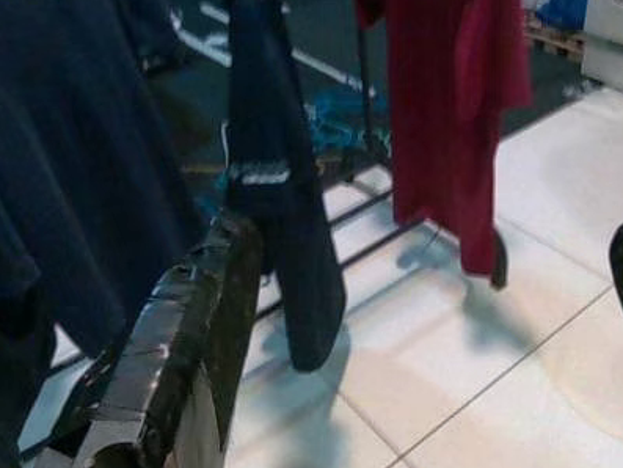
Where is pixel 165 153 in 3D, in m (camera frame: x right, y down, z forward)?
(-0.162, -0.091, 0.722)

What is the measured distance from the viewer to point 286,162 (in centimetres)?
69.3

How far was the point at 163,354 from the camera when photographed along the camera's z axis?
0.248 ft

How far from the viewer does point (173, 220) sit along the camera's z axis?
0.749m

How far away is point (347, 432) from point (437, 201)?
0.398 meters

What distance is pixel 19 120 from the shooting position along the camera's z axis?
22.95 inches

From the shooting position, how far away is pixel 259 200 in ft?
2.308

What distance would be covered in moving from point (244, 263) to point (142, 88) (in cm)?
62.4

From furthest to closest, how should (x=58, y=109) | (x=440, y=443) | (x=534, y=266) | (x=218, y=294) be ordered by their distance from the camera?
(x=534, y=266)
(x=440, y=443)
(x=58, y=109)
(x=218, y=294)

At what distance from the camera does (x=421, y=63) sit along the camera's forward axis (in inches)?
37.17

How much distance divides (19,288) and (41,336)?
132 mm

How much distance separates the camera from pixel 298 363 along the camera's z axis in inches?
37.43

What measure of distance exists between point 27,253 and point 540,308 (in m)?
0.822

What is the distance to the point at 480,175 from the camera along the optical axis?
91.9cm

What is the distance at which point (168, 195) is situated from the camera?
2.430ft

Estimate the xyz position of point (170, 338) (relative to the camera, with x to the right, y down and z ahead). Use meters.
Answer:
(-0.016, 0.012, 0.077)

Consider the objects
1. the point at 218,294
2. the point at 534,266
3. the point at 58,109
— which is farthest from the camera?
the point at 534,266

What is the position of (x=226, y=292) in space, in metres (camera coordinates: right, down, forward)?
(-0.011, 0.008, 0.089)

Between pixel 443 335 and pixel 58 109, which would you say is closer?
pixel 58 109

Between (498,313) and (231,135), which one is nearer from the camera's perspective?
(231,135)

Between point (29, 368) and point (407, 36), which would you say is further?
point (407, 36)

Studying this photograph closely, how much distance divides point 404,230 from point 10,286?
697 millimetres

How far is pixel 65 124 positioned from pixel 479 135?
536 mm
